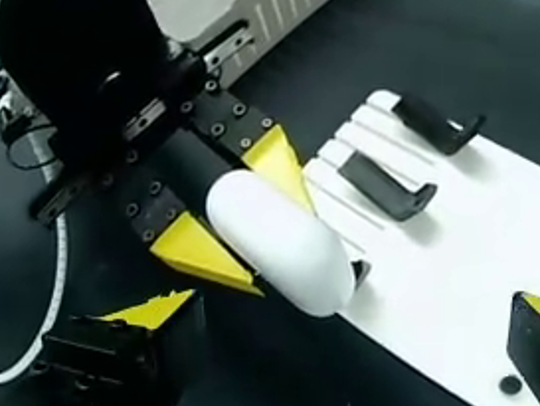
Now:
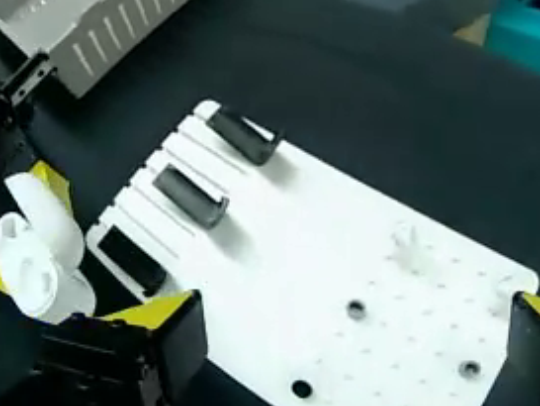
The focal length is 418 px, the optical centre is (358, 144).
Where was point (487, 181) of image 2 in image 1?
out of view
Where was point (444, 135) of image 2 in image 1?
out of view
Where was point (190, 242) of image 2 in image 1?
[378, 235]
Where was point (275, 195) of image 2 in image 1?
[468, 184]
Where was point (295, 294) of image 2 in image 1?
[498, 285]
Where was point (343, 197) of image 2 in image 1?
[537, 186]
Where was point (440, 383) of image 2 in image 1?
out of view
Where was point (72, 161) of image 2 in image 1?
hidden
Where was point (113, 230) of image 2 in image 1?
hidden
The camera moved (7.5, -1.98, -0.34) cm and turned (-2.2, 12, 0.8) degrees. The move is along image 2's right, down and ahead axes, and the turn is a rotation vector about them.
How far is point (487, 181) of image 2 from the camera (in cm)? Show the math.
In image 1: out of view, so can't triangulate
Estimated depth ~ 30.4 cm
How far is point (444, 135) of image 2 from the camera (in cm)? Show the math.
In image 1: out of view, so can't triangulate
Estimated depth ~ 32.7 cm
